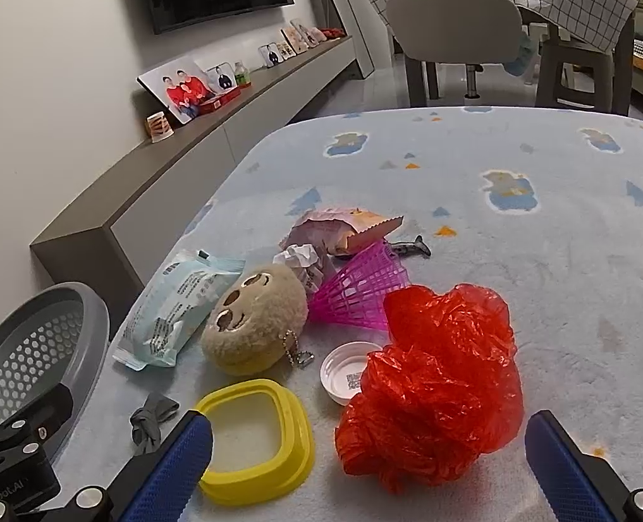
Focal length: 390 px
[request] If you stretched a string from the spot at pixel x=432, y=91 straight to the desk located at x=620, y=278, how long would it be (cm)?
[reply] About 216.3 cm
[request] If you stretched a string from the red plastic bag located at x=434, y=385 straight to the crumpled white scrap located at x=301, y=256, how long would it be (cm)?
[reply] About 15.1 cm
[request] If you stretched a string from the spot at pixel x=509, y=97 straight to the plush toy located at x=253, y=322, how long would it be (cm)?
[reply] About 243.9 cm
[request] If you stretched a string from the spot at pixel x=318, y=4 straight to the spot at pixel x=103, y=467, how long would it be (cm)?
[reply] About 333.0 cm
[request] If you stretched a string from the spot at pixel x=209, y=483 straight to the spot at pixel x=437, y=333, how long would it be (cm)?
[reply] About 13.2 cm
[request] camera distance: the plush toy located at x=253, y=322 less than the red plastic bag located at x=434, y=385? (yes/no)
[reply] No
